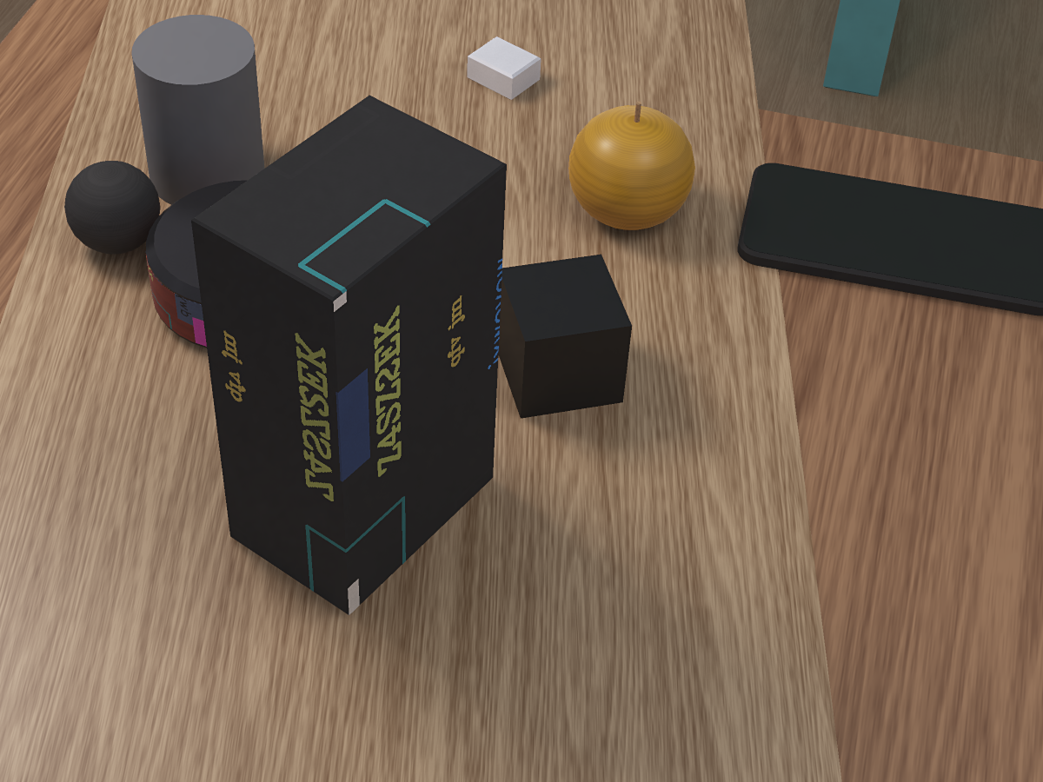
Looking through the camera, the cylinder @ (197, 103) is about 79cm away.
The camera depth at the block @ (563, 335) is 71cm.
The camera depth at the box @ (355, 345) is 57cm.
The distance between the lens and the spot at pixel (508, 394) is 75cm.
In this image, the spot at pixel (830, 14) is behind the spot at pixel (36, 694) by roughly 167cm.
The real-world distance between the box @ (355, 345) and the cylinder @ (197, 103) is approximately 26cm.
From the viewpoint of this photo, the spot at pixel (308, 410) is 60cm away.
In this image, the depth of the spot at pixel (224, 79) is roughly 78cm.
